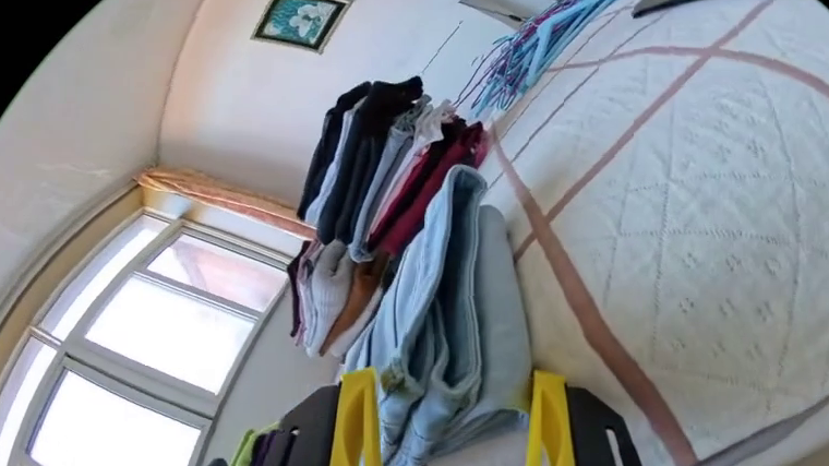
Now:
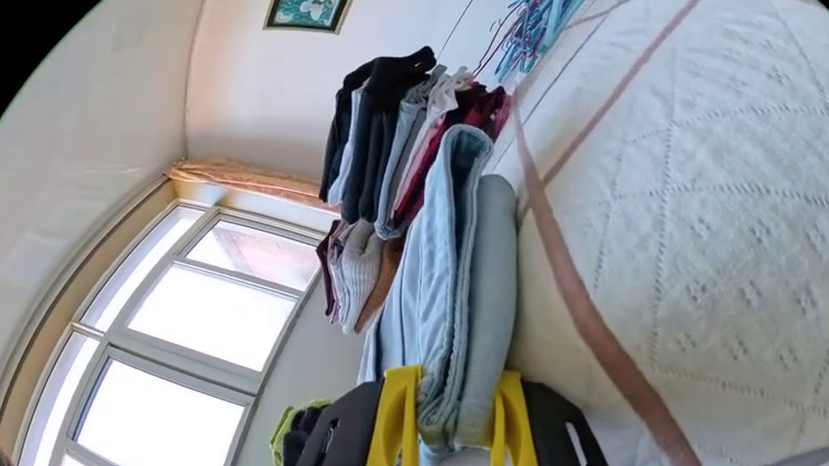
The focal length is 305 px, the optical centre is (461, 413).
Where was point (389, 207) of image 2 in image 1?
[366, 231]
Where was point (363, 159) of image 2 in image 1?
[346, 181]
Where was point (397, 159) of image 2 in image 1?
[379, 184]
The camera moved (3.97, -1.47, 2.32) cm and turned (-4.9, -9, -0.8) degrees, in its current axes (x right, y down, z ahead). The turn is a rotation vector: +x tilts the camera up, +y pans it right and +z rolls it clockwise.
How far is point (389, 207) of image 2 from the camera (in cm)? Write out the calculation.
In image 1: (366, 231)
Lens distortion: too large to triangulate
Depth: about 56.8 cm
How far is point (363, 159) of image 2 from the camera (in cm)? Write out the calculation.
In image 1: (346, 181)
Lens distortion: too large to triangulate
Depth: about 45.5 cm
